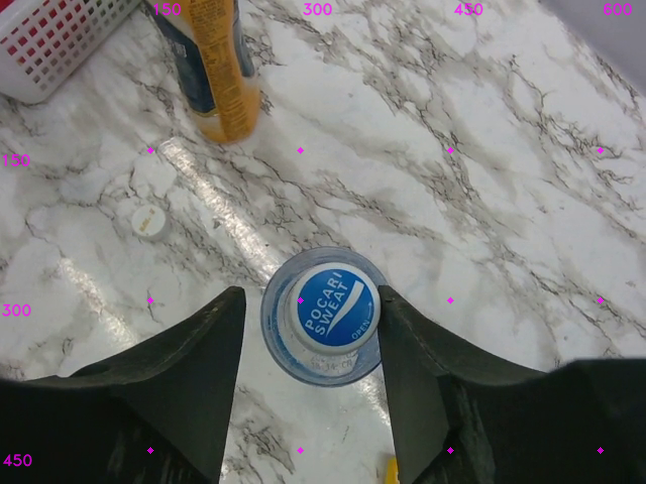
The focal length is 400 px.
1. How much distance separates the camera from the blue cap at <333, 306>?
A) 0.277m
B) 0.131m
B) 0.131m
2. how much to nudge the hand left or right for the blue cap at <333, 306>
Right 0.009m.
